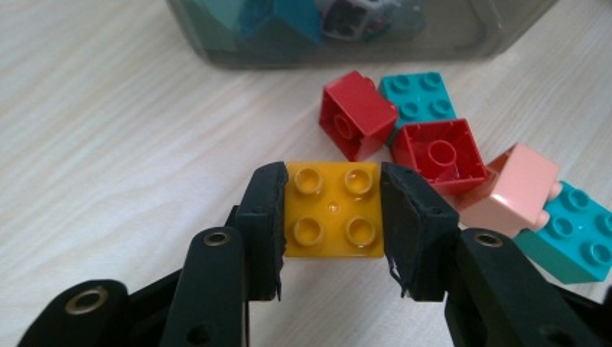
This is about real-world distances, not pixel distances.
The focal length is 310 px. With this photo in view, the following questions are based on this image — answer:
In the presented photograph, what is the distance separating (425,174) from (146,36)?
0.601 ft

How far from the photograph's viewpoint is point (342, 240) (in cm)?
10.0

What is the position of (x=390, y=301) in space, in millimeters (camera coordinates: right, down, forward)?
(37, 56, 137)

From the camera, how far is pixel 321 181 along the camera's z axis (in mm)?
105

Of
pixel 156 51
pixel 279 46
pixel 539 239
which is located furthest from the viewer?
pixel 156 51

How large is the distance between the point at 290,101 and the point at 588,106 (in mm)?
173

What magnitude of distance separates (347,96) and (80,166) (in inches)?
5.45

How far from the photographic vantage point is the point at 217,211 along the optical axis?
0.496 feet

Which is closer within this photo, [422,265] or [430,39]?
[422,265]

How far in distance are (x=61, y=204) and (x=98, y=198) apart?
1.8cm

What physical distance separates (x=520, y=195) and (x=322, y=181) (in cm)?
8.3

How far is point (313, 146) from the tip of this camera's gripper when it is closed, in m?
0.057

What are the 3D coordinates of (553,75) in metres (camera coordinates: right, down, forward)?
(0.151, -0.060, 0.190)

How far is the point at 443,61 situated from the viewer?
0.190 metres

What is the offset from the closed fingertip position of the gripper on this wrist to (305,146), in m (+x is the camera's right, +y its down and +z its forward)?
(-0.010, -0.022, 0.053)

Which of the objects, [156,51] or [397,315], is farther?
[156,51]

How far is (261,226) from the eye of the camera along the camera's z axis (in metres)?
0.076

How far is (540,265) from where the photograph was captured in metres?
0.143

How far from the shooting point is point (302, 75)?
0.185 metres

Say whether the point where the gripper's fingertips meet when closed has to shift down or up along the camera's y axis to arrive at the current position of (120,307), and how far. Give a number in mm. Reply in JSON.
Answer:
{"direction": "down", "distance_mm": 17}

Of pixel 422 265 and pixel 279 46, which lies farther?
pixel 279 46

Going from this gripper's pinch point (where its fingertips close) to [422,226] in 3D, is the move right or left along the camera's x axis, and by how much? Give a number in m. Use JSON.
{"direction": "right", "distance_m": 0.018}

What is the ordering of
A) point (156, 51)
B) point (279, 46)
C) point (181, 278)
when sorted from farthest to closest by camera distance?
point (156, 51)
point (279, 46)
point (181, 278)

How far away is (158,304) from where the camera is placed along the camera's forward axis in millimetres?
66

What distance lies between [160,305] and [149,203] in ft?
0.320

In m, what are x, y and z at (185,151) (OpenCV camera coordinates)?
(-0.063, -0.012, 0.163)

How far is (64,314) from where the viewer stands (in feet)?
0.173
